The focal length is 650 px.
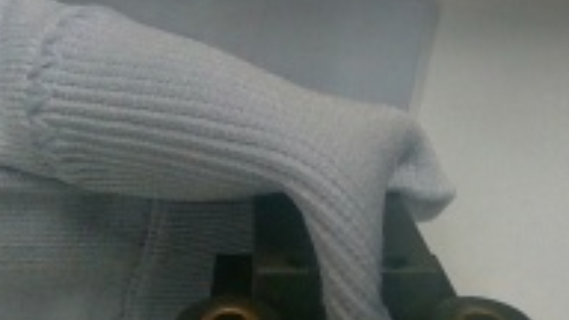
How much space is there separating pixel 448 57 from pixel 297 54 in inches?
2.15

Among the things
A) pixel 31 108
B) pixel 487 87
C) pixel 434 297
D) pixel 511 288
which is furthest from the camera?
pixel 487 87

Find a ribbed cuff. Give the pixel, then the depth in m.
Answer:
[327, 211], 0.087 m

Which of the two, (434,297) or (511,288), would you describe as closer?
(434,297)

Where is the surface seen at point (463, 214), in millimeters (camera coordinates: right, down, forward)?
(57, 18, 208)

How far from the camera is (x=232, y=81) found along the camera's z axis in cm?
9.5

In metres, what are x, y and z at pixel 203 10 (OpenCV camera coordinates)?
(-0.031, -0.056, 0.243)

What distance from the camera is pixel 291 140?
3.56 inches

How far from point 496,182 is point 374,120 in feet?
0.395

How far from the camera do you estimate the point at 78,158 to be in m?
0.103

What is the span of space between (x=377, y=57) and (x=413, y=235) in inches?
5.89

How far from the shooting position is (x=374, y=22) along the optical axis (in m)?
0.243

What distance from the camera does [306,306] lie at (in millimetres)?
82

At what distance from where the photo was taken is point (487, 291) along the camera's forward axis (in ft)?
0.640

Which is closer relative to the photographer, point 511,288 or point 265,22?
point 511,288

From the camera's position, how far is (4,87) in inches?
4.24

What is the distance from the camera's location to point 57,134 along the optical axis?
0.101 metres

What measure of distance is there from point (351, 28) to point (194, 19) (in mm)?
58
